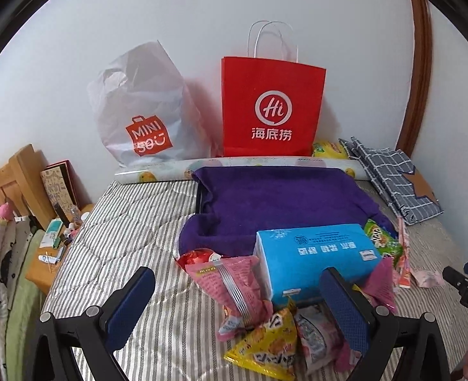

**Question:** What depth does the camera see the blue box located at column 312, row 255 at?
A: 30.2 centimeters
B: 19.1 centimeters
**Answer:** B

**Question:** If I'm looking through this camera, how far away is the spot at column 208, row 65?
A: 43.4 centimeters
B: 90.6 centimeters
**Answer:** A

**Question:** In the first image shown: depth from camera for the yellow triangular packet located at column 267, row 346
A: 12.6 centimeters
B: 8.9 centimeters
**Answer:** A

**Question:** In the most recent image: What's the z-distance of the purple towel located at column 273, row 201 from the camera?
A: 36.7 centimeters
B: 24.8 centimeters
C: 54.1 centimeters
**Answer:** A

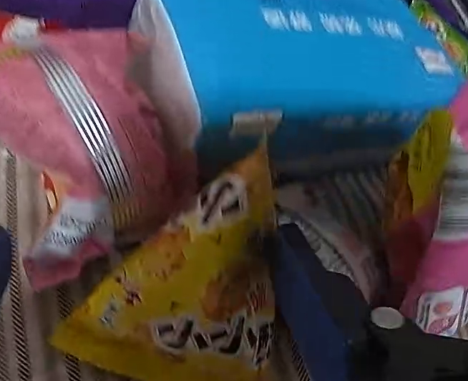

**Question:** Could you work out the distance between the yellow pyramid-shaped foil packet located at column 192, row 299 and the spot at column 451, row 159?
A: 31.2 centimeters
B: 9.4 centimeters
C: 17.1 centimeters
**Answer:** B

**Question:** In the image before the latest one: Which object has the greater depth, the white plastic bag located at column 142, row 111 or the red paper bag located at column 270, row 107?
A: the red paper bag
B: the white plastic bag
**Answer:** A

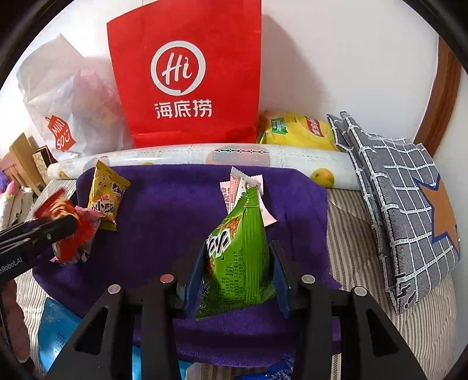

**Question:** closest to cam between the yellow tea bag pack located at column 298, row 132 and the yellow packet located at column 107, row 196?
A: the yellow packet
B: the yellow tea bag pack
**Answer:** A

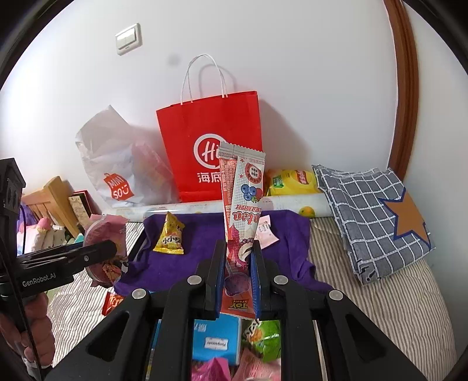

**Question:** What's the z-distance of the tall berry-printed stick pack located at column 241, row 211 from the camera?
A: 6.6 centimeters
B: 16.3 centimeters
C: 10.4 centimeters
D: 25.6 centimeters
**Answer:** C

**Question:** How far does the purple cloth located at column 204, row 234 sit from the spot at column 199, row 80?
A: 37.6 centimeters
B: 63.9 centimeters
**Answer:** A

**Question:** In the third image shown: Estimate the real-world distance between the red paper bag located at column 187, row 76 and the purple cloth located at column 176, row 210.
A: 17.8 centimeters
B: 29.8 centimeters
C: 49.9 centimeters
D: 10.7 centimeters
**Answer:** A

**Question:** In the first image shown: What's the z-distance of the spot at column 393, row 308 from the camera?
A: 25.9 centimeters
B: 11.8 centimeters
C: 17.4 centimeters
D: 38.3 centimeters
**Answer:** B

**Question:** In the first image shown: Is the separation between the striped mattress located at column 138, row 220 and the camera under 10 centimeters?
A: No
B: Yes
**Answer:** A

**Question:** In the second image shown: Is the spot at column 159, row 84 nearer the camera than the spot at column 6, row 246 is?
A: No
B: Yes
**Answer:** A

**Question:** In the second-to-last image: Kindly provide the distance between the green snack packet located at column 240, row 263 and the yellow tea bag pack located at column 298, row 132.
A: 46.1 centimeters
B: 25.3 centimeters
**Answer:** B

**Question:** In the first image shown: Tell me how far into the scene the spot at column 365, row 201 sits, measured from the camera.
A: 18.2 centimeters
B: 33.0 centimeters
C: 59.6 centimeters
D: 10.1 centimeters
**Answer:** B

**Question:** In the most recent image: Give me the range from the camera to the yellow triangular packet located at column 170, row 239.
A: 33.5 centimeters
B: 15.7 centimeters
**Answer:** A

